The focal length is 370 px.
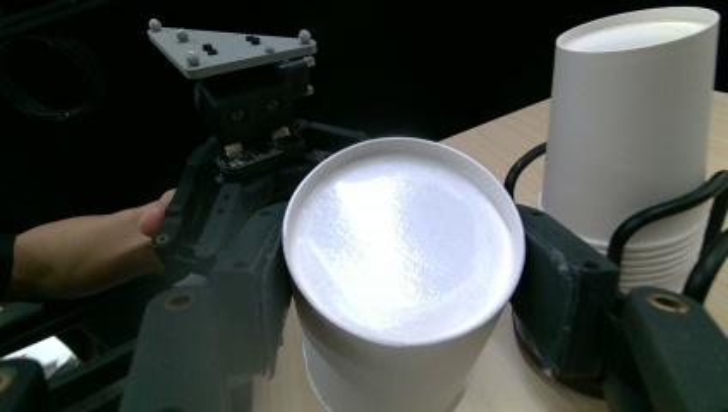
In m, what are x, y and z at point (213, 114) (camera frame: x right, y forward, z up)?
(-0.072, 0.179, 0.044)

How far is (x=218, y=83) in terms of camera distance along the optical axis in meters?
0.178

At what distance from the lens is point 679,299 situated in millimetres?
64

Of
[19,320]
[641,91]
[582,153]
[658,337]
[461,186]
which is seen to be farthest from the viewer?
[19,320]

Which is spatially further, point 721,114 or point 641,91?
point 721,114

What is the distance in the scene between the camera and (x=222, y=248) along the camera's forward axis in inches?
6.32

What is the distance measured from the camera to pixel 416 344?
0.068 m

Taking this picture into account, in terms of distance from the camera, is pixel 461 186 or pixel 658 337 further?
pixel 461 186

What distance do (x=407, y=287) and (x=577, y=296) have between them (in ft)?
0.105

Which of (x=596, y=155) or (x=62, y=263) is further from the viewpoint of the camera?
(x=62, y=263)

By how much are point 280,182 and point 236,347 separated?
0.467ft

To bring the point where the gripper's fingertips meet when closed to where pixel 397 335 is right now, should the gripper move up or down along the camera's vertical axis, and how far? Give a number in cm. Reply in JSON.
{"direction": "down", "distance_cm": 1.8}

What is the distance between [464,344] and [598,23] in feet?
0.584

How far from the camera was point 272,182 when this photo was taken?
0.666ft

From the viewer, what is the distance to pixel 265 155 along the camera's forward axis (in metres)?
0.198

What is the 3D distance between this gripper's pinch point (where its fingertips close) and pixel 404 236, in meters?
0.028

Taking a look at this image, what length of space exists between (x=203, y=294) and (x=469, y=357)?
57 millimetres

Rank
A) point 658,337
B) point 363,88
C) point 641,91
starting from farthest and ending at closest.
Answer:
point 363,88 → point 641,91 → point 658,337

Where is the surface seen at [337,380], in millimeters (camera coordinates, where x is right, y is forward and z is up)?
(-6, 88, -42)

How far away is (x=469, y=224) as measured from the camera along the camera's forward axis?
0.086 m

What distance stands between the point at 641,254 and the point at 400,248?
15.1cm

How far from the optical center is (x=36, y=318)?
15.63 inches

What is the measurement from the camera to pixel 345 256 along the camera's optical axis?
8.1 cm

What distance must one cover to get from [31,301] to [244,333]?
470mm

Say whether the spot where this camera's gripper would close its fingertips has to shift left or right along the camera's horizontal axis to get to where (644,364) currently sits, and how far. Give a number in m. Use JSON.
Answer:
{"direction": "right", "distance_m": 0.034}

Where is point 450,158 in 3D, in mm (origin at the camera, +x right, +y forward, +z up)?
(22, 93, 12)

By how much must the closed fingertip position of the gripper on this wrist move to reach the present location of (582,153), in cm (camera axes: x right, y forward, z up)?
(8.9, 5.3, 3.0)
